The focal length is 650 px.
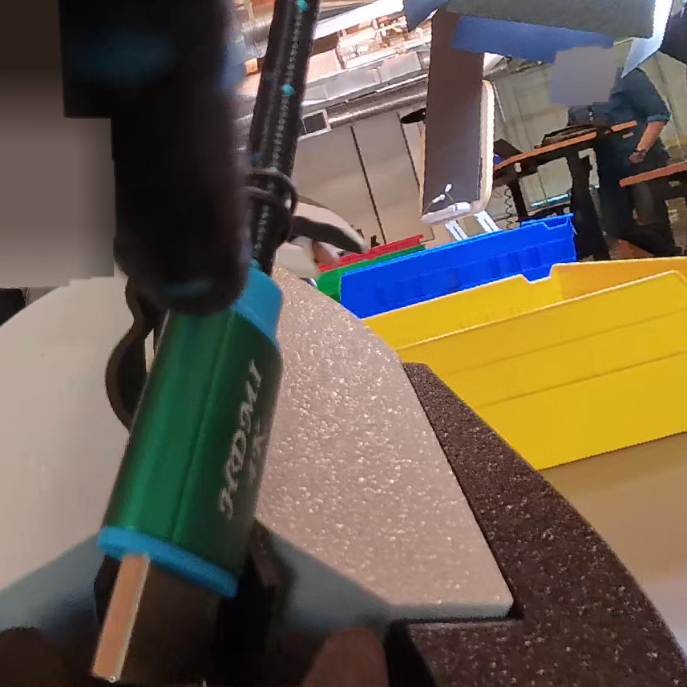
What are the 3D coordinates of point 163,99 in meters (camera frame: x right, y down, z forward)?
(-0.013, -0.018, 0.045)

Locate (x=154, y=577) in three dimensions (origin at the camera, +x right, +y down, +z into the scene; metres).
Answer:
(-0.018, 0.021, 0.058)

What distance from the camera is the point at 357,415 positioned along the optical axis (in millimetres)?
90

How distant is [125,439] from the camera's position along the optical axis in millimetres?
78

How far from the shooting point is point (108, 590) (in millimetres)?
60

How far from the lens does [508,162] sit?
453.8 cm

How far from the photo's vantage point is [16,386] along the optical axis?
3.24 inches

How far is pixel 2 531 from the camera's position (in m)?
0.065

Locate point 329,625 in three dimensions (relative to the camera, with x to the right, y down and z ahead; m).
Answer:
(-0.003, 0.029, 0.071)

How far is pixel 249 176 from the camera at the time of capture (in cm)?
9.0

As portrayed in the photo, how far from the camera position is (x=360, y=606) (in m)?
0.069

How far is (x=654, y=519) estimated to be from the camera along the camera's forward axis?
0.371 m
